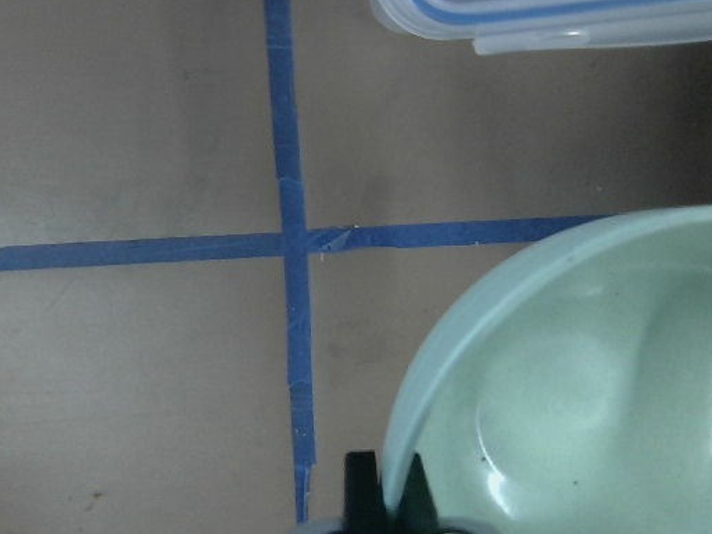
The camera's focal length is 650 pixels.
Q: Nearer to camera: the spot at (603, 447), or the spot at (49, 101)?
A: spot at (603, 447)
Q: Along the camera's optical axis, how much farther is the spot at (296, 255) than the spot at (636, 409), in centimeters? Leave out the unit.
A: 7.4
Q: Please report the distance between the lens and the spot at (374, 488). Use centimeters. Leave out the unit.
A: 13.8
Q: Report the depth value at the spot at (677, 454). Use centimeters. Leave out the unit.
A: 19.1
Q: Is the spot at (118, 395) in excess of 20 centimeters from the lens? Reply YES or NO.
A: YES
